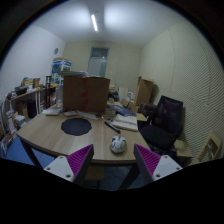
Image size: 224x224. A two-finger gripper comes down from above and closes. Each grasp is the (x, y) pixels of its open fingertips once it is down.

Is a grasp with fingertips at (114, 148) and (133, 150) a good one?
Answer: No

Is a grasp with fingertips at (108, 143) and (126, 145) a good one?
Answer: Yes

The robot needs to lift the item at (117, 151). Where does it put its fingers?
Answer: [[108, 143], [126, 147]]

